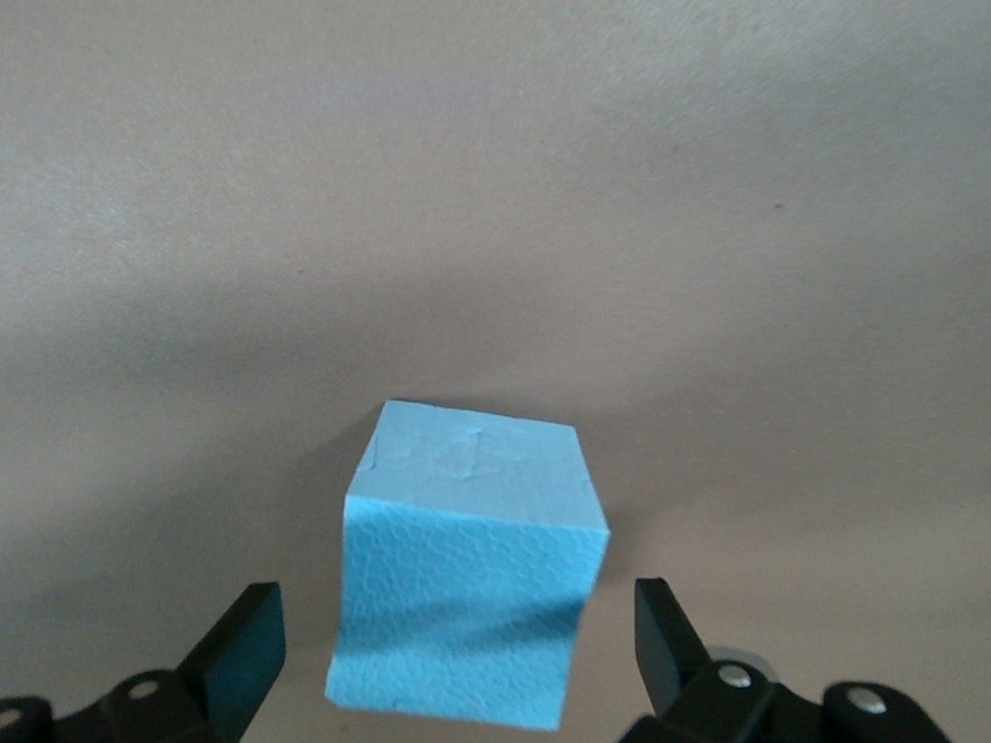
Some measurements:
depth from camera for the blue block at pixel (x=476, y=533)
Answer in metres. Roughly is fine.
about 0.13 m
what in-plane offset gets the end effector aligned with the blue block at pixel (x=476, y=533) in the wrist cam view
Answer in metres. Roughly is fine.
0.01 m right, 0.03 m up
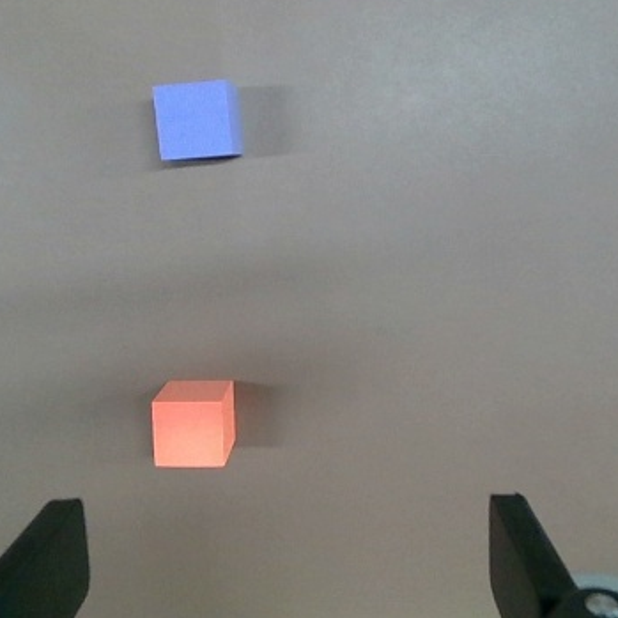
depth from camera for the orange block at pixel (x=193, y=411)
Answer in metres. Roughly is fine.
about 0.59 m
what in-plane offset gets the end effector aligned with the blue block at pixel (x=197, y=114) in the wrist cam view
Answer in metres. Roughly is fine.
0.09 m left, 0.13 m up
